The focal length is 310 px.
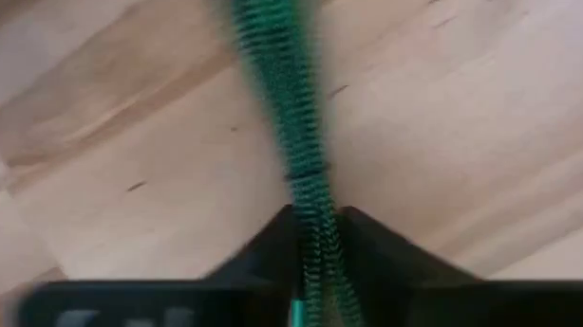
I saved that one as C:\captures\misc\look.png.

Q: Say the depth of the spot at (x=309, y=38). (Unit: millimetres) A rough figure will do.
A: ~100 millimetres
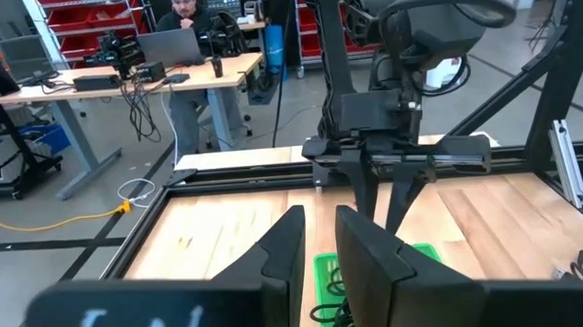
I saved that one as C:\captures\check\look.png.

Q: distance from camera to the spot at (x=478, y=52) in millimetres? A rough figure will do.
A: ~4156 millimetres
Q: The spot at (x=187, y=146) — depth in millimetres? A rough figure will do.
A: ~2409 millimetres
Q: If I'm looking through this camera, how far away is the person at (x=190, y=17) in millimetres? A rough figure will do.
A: ~2471 millimetres
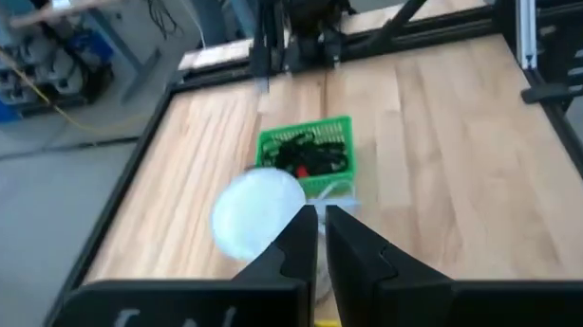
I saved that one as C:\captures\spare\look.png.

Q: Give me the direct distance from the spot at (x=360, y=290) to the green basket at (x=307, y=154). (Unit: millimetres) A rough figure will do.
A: ~404 millimetres
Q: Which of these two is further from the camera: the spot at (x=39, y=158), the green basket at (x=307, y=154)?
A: the spot at (x=39, y=158)
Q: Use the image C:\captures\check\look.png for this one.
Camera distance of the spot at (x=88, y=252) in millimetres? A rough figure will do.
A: ~1778 millimetres
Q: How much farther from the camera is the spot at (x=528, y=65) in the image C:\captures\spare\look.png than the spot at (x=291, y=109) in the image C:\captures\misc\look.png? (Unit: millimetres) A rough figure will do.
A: 410 millimetres
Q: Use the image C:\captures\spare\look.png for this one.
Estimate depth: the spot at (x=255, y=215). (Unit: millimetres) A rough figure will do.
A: ~280 millimetres
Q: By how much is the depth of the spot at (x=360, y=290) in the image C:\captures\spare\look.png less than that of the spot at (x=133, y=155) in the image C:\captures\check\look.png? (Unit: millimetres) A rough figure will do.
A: 2765 millimetres
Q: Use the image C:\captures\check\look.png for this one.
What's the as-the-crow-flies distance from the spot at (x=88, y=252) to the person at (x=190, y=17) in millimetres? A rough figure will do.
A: ~1865 millimetres
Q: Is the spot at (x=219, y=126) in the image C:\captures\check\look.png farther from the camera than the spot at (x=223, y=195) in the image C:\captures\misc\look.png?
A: yes
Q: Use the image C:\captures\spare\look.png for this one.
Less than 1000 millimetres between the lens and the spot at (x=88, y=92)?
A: no
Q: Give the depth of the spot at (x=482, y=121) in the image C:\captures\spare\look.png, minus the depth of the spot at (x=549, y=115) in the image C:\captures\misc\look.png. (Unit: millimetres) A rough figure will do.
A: 369 millimetres
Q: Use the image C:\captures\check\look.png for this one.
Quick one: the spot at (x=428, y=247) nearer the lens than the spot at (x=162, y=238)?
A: yes
